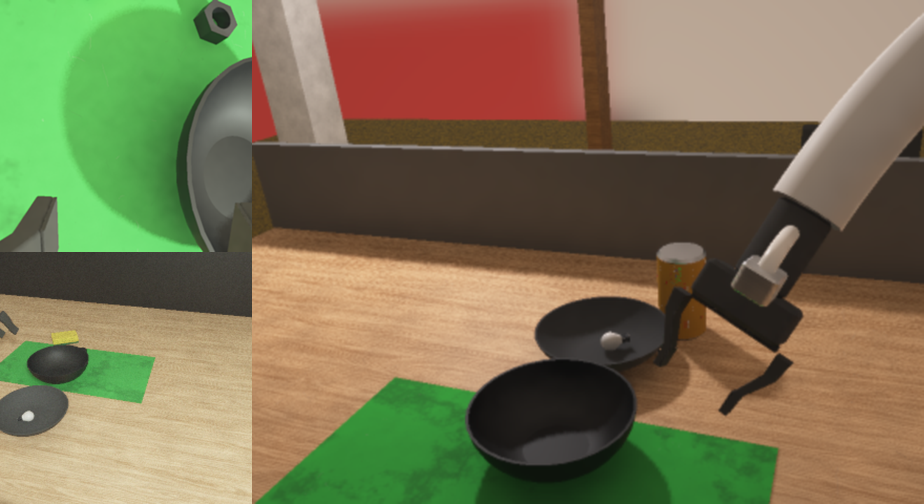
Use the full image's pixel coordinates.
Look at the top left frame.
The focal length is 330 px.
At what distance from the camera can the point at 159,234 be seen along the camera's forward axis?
0.823 ft

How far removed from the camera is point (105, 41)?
10.32 inches

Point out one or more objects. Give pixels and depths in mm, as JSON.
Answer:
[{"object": "nut", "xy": [220, 17], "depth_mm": 309}]

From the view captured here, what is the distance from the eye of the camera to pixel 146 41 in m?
0.278

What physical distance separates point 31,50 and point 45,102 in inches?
1.54

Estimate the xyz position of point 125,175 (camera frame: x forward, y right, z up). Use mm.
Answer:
(248, -1, -38)

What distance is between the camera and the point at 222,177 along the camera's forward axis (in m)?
0.280

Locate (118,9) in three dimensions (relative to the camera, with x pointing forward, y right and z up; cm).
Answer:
(27.3, -0.6, 9.6)

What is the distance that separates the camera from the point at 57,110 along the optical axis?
23.6 centimetres

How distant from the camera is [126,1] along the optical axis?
278 mm

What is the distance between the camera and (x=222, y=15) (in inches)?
12.01

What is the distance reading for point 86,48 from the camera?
254mm
